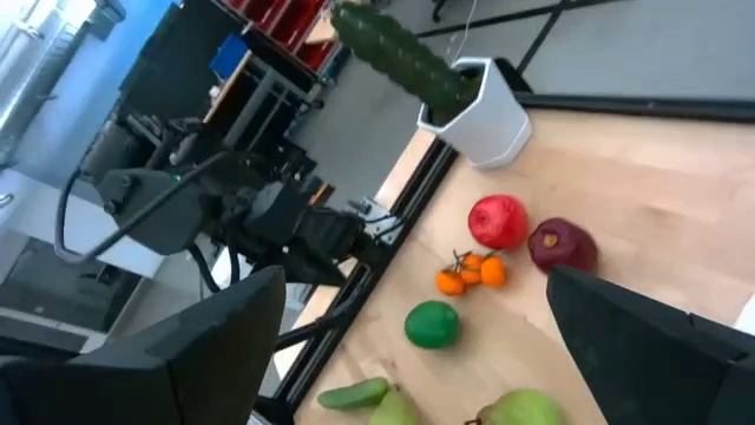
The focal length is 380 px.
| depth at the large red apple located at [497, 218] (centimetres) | 50.2 |
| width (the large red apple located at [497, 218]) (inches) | 3.0 |
